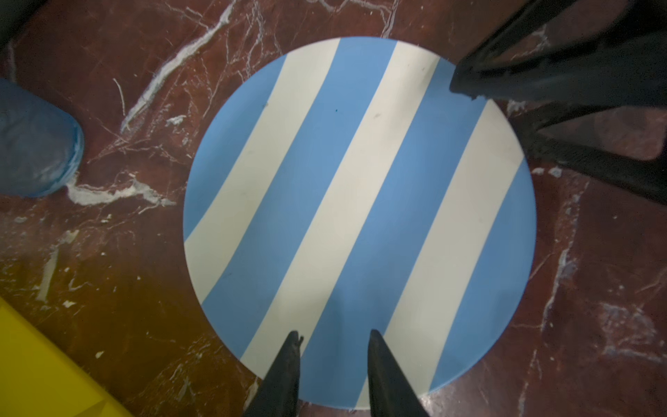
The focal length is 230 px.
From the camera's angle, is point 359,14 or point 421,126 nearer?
point 421,126

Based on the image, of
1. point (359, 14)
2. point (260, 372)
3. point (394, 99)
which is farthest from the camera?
point (359, 14)

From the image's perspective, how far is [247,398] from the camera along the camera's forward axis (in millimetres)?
135

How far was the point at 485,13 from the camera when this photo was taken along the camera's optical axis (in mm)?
160

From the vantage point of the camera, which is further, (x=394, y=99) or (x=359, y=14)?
(x=359, y=14)

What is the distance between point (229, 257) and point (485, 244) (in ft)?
0.477

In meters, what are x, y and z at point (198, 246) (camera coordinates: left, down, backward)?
(0.081, 0.022, -0.142)

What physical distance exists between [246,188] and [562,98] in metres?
0.149

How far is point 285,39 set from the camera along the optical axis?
174 millimetres

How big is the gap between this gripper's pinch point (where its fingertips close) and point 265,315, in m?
0.053

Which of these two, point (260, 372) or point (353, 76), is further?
point (353, 76)

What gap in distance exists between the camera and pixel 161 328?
0.148 m

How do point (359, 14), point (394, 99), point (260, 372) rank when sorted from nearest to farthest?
point (260, 372) < point (394, 99) < point (359, 14)

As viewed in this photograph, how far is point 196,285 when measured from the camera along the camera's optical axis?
13.6 cm

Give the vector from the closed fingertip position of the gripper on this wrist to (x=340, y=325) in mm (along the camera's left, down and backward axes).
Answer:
(-5, 9, -34)

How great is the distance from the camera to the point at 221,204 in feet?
0.483

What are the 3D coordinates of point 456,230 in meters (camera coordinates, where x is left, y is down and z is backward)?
(-0.069, 0.012, -0.131)

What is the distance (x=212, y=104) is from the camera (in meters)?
0.172

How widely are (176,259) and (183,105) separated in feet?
0.345

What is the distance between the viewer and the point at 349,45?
6.04 inches

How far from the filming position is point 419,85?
0.146 m

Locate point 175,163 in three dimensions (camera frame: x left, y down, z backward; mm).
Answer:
(113, -30, -167)

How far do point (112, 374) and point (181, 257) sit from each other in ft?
0.255

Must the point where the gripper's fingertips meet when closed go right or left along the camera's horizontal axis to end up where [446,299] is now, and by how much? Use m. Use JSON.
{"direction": "right", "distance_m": 0.061}

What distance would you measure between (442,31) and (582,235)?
147 millimetres

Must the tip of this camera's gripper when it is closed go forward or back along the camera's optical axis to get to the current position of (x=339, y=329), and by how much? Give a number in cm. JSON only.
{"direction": "forward", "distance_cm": 3.3}

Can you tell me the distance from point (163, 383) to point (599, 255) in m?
0.261
